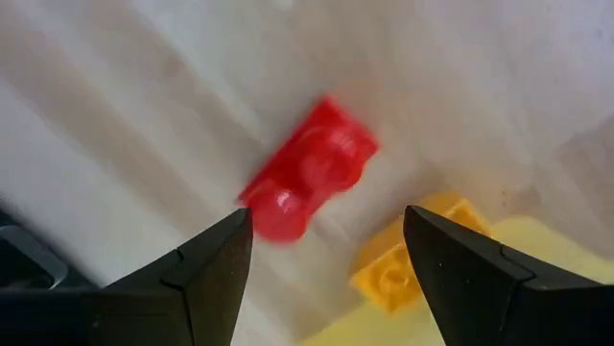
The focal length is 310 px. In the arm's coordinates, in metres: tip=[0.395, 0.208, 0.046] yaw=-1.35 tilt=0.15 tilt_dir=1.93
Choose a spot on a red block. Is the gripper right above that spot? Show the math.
Red block: pixel (312, 178)
Where the gripper would land: (339, 193)
Gap right in the picture ≈ -0.012 m
Gap up in the picture ≈ 0.007 m
Picture right, in the arm's axes = (cos(yaw), sin(yaw)) = (cos(-1.35), sin(-1.35)) = (0.219, -0.976)
Picture up, in the arm's axes = (-sin(yaw), cos(yaw)) = (0.976, 0.219)
Move = gap right × picture right + gap up × picture up = -0.012 × (0.219, -0.976) + 0.007 × (0.976, 0.219) = (0.004, 0.013) m
Goal = tip + move = (0.395, 0.208) + (0.004, 0.013) = (0.399, 0.221) m
Length of the move = √(0.004² + 0.013²) = 0.014 m
Lined up (within 0.02 m)? 0.014 < 0.02, so yes
